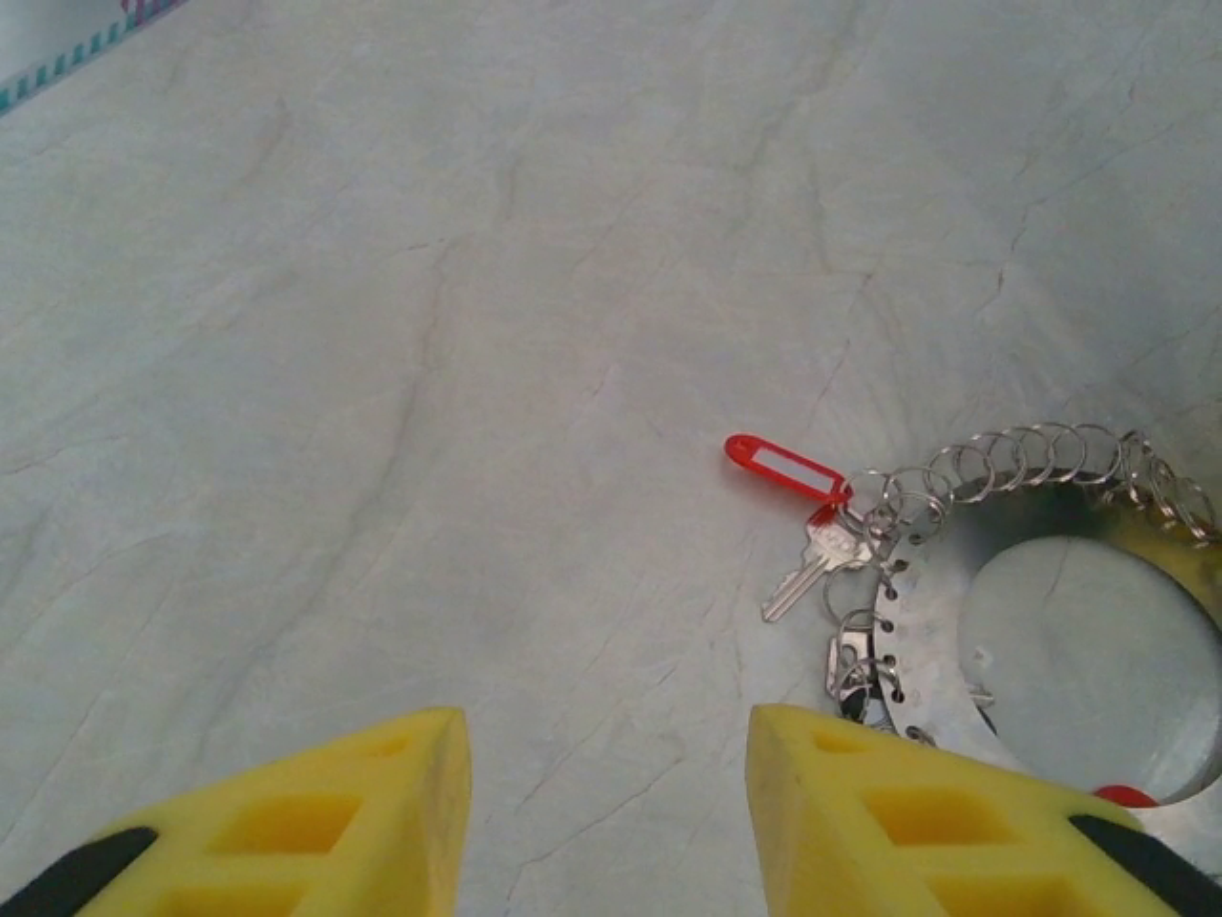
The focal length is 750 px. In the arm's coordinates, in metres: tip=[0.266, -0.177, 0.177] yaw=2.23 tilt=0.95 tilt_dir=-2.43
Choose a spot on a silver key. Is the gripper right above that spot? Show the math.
Silver key: at (812, 564)
Where the gripper would land: (640, 817)
Offset right in the picture: about 0.062 m
Offset up in the picture: about 0.081 m
Picture right, in the arm's axes = (cos(yaw), sin(yaw)) = (cos(2.23), sin(2.23)) = (-0.612, 0.790)
Picture up, in the arm's axes = (-sin(yaw), cos(yaw)) = (-0.790, -0.612)
Move = offset right * picture right + offset up * picture up = 0.062 * (-0.612, 0.790) + 0.081 * (-0.790, -0.612) = (-0.102, -0.001) m
New position = tip + move = (0.266, -0.177) + (-0.102, -0.001) = (0.164, -0.178) m
Length of the move = sqrt((-0.102)^2 + (-0.001)^2) = 0.102 m
Lined up (within 0.02 m)? 0.102 >= 0.02, so no
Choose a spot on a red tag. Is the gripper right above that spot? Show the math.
Red tag: at (783, 465)
Where the gripper would land: (640, 817)
Offset right in the picture: about 0.056 m
Offset up in the picture: about 0.116 m
Picture right, in the arm's axes = (cos(yaw), sin(yaw)) = (cos(2.23), sin(2.23)) = (-0.612, 0.790)
Picture up, in the arm's axes = (-sin(yaw), cos(yaw)) = (-0.790, -0.612)
Move = offset right * picture right + offset up * picture up = 0.056 * (-0.612, 0.790) + 0.116 * (-0.790, -0.612) = (-0.126, -0.027) m
New position = tip + move = (0.266, -0.177) + (-0.126, -0.027) = (0.140, -0.204) m
Length of the move = sqrt((-0.126)^2 + (-0.027)^2) = 0.129 m
Lined up (within 0.02 m)? 0.129 >= 0.02, so no
